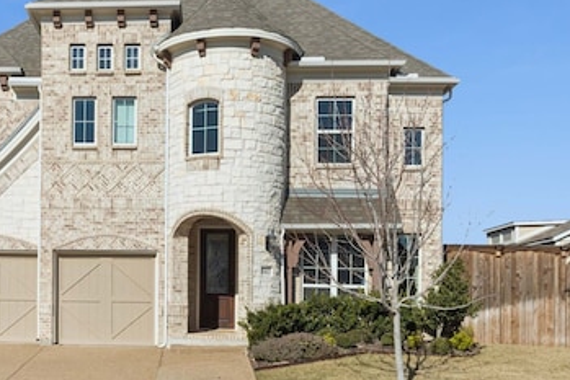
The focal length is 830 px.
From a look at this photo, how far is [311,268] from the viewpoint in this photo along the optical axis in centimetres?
2210

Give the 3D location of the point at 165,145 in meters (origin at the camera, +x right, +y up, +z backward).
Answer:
(-3.17, 1.17, -21.88)

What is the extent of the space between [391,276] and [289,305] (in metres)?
4.84

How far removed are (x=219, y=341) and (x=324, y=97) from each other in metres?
7.10

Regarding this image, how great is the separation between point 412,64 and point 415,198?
4.00 m

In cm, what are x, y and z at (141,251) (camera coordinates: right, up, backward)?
(-381, -165, -2191)

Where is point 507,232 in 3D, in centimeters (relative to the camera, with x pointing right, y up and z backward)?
(1323, -248, -5191)

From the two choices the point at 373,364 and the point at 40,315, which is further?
the point at 40,315

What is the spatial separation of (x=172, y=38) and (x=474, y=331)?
10521mm

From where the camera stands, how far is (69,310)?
22016 millimetres

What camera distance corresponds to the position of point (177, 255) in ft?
70.4

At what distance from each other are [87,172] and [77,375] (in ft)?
20.0

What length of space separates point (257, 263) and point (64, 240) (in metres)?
5.21

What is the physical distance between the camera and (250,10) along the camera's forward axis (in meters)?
21.9

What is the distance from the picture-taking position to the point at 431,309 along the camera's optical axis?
790 inches

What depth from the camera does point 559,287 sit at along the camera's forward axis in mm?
21079

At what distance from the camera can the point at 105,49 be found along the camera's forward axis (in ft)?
72.2

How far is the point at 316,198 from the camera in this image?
22.4 m

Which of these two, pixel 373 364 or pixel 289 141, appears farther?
pixel 289 141

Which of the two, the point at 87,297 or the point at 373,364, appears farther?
the point at 87,297

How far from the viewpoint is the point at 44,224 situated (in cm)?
2181
